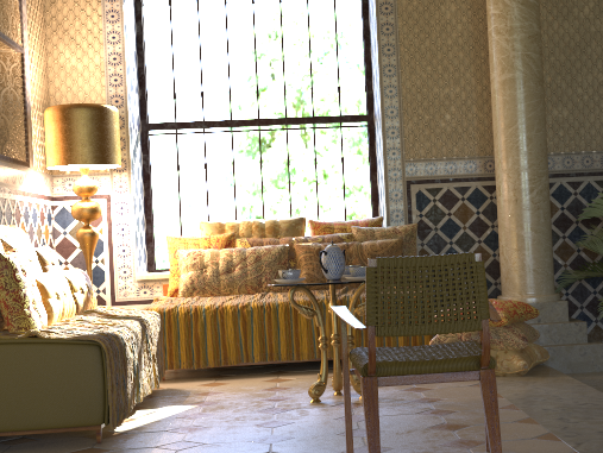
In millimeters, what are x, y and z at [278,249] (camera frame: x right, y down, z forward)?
(-231, 239, 11214)

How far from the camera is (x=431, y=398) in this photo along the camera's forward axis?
329 inches

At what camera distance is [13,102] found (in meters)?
10.7

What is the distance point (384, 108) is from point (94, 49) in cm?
328

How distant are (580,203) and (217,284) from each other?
427 cm

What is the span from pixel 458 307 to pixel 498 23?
6346 millimetres

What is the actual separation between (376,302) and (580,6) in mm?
7672

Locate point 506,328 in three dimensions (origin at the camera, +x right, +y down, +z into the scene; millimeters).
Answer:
(1866, 934, 9484)

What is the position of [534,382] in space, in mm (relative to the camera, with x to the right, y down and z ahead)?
(2004, 1341, 8922)

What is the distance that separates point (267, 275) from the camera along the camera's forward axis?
437 inches

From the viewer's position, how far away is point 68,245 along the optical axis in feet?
39.0

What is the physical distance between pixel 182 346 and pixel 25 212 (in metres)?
2.03

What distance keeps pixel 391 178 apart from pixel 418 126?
67cm

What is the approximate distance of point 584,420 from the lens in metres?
7.01

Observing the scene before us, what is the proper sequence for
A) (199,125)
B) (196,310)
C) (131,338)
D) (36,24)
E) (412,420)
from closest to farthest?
(412,420)
(131,338)
(196,310)
(36,24)
(199,125)

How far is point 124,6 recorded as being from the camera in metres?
12.0

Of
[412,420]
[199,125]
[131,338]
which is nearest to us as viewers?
[412,420]

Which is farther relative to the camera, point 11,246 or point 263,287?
point 263,287

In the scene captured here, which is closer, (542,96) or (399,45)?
(542,96)

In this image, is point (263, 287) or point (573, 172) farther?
point (573, 172)

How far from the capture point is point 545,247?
36.2ft

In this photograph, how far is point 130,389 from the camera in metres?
7.95

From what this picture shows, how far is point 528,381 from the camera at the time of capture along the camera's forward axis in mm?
9017
